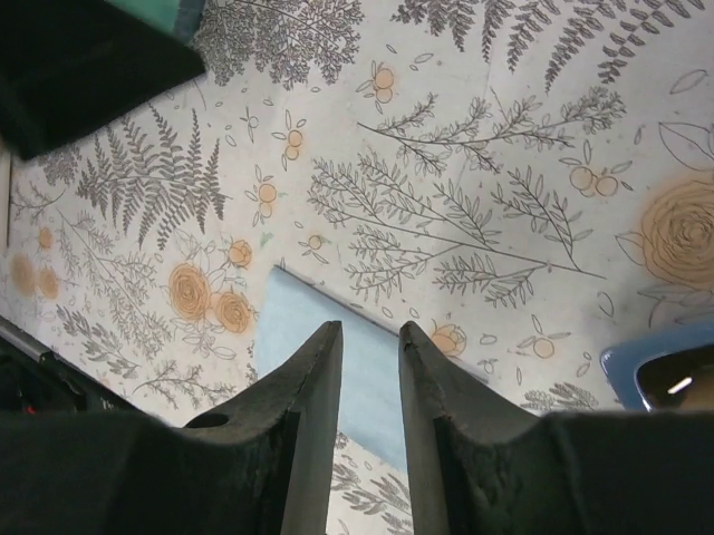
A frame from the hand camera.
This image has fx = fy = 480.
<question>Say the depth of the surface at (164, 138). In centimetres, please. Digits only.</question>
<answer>32.2</answer>
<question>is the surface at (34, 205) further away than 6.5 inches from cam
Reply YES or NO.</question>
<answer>YES</answer>
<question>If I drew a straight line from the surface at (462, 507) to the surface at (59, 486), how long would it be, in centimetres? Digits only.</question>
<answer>4.2</answer>
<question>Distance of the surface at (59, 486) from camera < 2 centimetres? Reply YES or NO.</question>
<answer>NO</answer>
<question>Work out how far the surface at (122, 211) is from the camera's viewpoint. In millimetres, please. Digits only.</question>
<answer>355</answer>
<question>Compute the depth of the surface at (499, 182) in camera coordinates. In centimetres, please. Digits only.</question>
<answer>21.7</answer>
